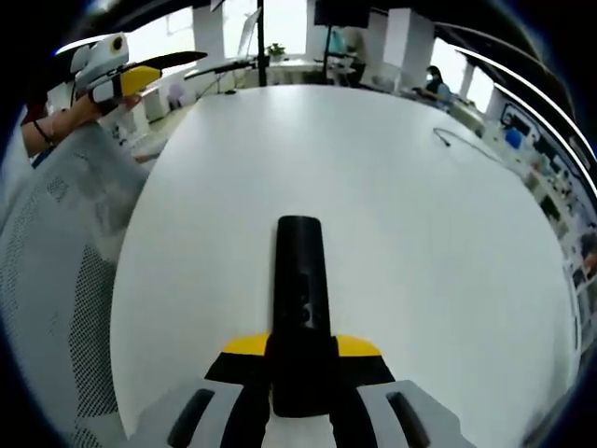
How far do you reckon point 268,185 is from the black remote control at 300,299?
(A) 13.8 centimetres (B) 3.6 centimetres (C) 7.0 centimetres
Answer: (A) 13.8 centimetres
From the camera, how far is the white counter at 420,215?
(A) 19.4 centimetres (B) 12.4 centimetres (C) 5.1 centimetres (D) 7.9 centimetres
Answer: (A) 19.4 centimetres
Estimate the distance between the camera and the black remote control at 300,299.
(A) 2.7 centimetres (B) 5.6 centimetres (C) 11.6 centimetres (D) 1.3 centimetres
Answer: (C) 11.6 centimetres
Which one is more distant from the lens: point 268,185 or point 235,301?
(A) point 268,185 (B) point 235,301
Answer: (A) point 268,185
Which object, point 442,243 or point 306,278, has more distance to the camera?
(A) point 306,278 (B) point 442,243
Answer: (B) point 442,243
